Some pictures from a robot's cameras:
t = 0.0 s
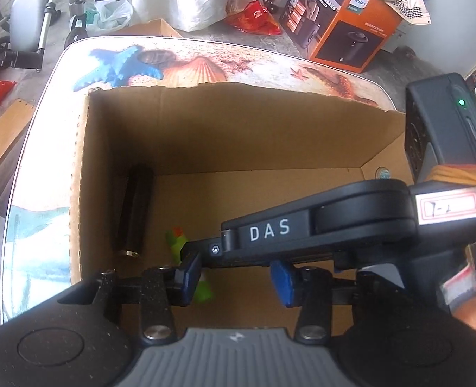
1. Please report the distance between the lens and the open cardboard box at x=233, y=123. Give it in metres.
Approximately 0.200 m.
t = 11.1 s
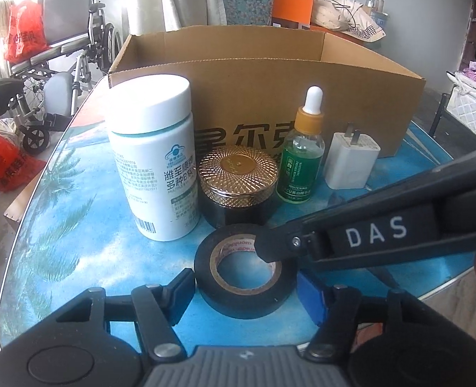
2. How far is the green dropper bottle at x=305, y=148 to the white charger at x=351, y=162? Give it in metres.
Approximately 0.061 m.
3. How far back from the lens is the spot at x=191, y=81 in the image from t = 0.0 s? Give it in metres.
Approximately 0.312 m.
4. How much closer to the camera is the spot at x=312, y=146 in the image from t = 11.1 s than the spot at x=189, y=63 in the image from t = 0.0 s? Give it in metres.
0.137 m.
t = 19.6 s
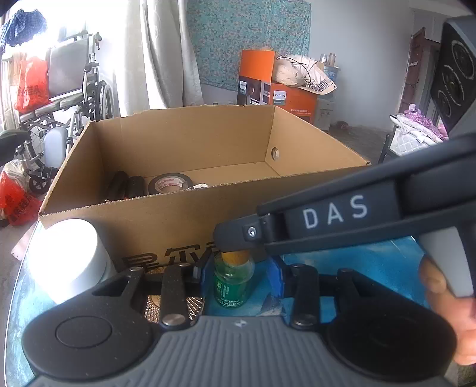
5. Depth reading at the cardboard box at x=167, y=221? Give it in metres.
Approximately 0.152 m.
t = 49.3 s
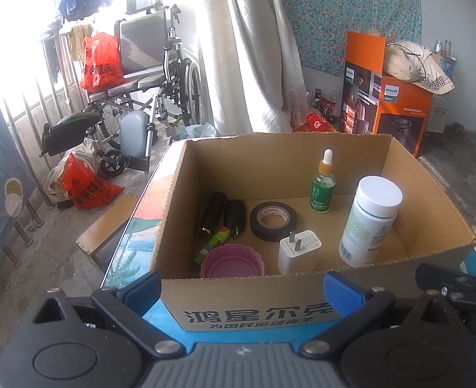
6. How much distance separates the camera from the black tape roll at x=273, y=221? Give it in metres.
Approximately 0.355 m.
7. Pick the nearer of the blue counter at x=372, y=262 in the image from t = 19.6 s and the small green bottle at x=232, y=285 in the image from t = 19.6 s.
The small green bottle.
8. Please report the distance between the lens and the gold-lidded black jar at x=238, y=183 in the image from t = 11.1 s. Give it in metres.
Approximately 0.172 m.
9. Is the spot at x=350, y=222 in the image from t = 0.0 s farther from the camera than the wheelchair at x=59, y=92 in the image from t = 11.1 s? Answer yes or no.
No.
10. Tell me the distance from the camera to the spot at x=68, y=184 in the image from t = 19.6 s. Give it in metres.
Approximately 0.160 m.
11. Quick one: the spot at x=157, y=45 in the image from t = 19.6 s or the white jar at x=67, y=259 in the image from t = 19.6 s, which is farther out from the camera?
The spot at x=157, y=45 in the image from t = 19.6 s.
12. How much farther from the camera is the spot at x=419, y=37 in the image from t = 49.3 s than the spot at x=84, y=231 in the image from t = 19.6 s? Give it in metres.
1.338 m.
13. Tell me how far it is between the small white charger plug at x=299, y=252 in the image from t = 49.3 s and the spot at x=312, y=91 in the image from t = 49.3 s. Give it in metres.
Approximately 1.908 m.
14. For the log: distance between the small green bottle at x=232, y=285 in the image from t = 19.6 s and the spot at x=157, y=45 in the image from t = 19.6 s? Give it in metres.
Approximately 1.245 m.
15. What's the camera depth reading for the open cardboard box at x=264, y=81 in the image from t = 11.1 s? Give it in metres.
Approximately 0.182 m.
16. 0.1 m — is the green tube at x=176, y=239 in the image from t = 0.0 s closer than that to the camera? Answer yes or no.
No.
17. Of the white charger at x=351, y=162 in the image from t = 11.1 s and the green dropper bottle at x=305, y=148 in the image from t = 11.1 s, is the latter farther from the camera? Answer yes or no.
No.
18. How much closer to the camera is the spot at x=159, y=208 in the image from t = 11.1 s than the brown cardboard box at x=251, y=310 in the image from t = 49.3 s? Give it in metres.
0.040 m.
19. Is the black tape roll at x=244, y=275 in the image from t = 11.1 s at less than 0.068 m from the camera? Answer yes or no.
No.
